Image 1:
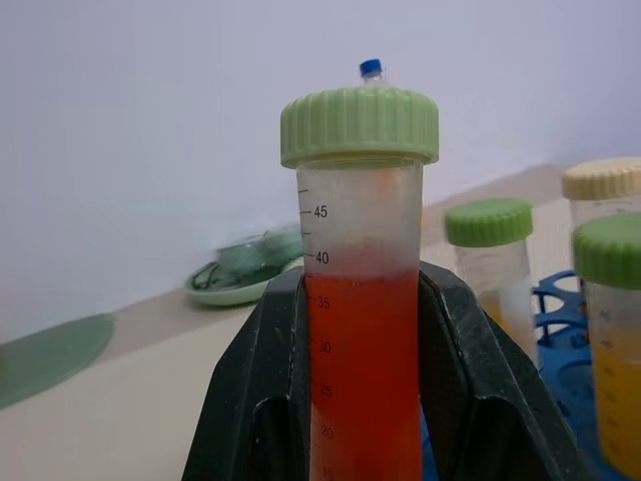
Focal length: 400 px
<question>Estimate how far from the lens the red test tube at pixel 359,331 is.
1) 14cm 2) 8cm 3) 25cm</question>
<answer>2)</answer>
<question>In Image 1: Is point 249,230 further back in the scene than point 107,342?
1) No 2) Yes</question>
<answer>2)</answer>
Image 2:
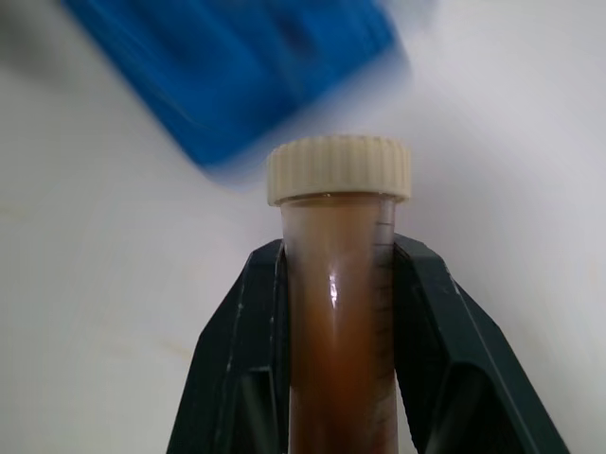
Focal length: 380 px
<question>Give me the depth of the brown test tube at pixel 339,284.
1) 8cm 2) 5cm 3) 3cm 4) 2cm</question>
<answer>1)</answer>
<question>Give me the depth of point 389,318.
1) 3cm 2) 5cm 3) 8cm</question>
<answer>3)</answer>
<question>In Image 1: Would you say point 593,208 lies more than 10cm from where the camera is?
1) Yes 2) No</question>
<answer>1)</answer>
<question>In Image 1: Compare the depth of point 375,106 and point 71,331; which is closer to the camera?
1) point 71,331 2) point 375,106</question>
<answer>2)</answer>
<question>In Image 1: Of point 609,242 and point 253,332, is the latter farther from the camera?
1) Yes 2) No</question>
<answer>2)</answer>
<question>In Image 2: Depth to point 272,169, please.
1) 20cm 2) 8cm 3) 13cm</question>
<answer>2)</answer>
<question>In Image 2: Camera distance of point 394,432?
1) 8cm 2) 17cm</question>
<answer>1)</answer>
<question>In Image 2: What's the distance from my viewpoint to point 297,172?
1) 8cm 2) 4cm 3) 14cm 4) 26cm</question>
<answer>1)</answer>
